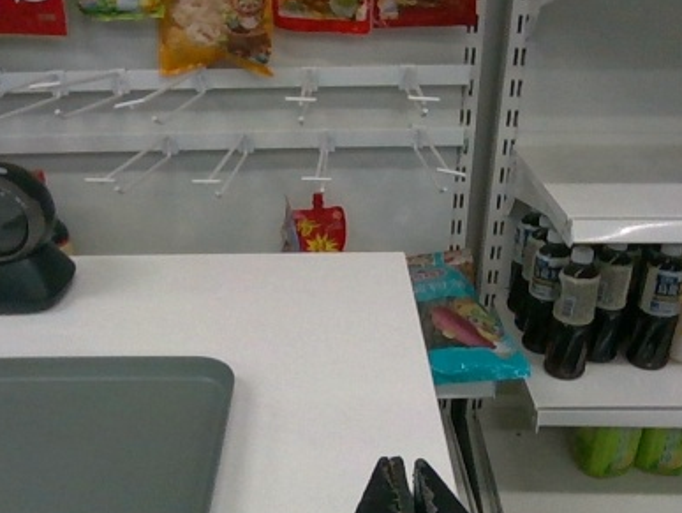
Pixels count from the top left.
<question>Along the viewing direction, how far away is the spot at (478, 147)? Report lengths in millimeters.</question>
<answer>1219 mm.</answer>
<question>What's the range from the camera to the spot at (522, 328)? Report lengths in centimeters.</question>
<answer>The spot at (522, 328) sits about 118.9 cm away.</answer>
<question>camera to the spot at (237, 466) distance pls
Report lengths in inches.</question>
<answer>Around 18.7 in.</answer>
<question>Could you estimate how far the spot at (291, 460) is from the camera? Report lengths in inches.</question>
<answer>I'd estimate 18.8 in.</answer>
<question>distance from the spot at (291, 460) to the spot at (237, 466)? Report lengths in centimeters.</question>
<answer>Approximately 3.7 cm.</answer>
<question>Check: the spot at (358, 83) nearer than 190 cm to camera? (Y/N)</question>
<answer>Y</answer>
